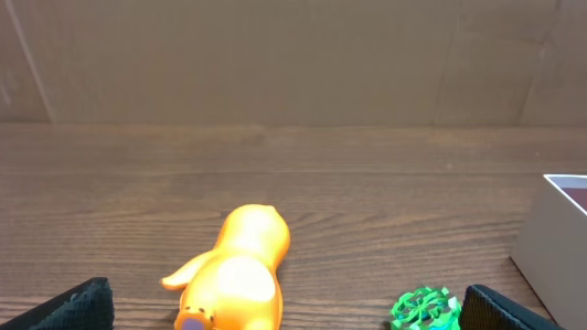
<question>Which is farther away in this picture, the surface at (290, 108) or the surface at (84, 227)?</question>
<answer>The surface at (290, 108).</answer>
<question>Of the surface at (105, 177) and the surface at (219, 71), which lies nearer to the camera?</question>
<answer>The surface at (105, 177).</answer>
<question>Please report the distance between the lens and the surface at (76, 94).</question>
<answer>58.9 cm.</answer>
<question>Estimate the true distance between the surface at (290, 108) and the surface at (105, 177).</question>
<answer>29.7 cm.</answer>
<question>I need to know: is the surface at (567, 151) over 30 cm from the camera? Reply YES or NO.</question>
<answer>YES.</answer>
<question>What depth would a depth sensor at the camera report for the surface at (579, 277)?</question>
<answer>24.6 cm.</answer>
